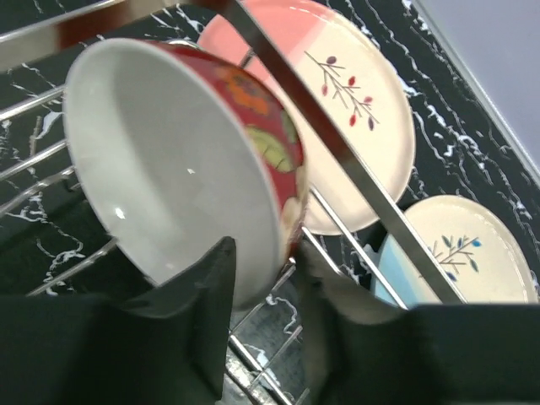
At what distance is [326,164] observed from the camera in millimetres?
273

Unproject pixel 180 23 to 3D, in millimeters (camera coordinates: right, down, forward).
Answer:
(-70, -141, 252)

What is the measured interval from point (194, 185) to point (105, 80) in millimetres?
60

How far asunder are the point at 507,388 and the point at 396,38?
393 millimetres

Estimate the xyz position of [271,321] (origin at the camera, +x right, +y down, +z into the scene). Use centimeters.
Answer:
(0.0, 8.2, 23.2)

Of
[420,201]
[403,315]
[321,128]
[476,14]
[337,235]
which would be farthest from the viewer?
[476,14]

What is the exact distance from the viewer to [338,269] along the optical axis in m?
0.263

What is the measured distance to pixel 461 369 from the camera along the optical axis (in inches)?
1.18

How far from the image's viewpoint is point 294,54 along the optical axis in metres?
0.283

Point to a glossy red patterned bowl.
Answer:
(194, 152)

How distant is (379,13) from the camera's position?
347mm

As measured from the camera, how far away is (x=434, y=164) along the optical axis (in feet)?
1.092

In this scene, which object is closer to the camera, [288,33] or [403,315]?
[403,315]

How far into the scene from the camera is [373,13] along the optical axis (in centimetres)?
34.4

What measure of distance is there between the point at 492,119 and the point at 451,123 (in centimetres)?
7.5

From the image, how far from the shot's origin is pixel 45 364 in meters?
0.030

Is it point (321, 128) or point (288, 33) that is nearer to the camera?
point (321, 128)

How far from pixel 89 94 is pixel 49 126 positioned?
94 mm
